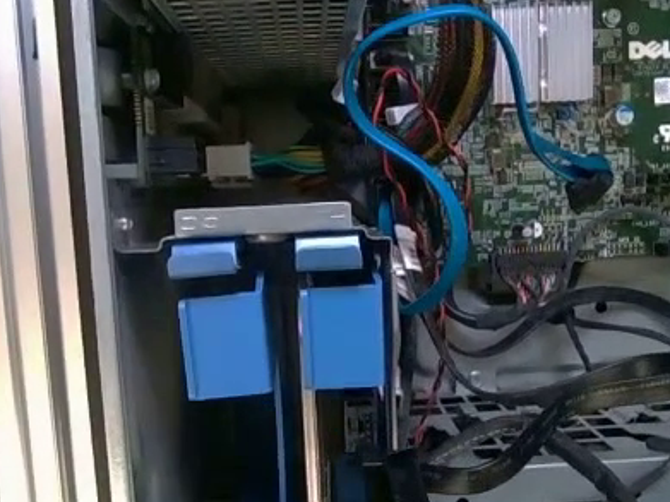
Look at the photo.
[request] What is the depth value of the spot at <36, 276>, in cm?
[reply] Looks like 31.8 cm.
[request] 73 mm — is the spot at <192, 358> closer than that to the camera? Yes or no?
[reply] no
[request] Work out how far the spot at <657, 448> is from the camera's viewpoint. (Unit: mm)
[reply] Somewhere near 246 mm.
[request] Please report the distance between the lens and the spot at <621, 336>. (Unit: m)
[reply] That's 0.329 m.
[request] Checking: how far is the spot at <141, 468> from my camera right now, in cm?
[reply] Around 18.3 cm.
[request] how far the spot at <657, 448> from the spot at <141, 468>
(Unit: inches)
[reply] Roughly 7.2 in.
